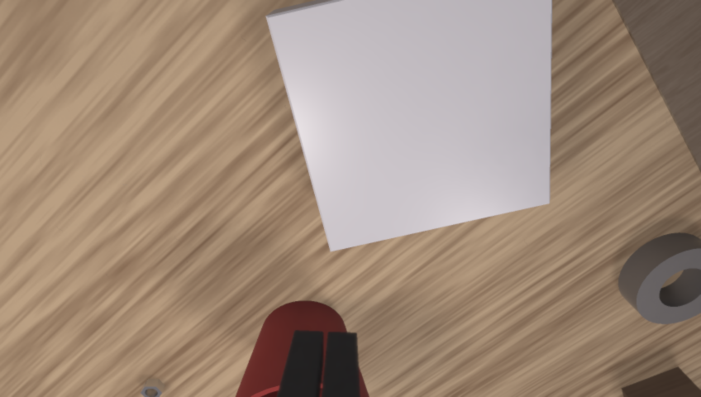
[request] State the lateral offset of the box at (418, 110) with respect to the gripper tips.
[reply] 1.3 inches right
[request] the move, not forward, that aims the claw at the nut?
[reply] 5.4 inches left; 6.8 inches down
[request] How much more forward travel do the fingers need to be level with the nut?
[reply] 4.6 inches
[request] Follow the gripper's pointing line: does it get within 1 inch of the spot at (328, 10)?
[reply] no
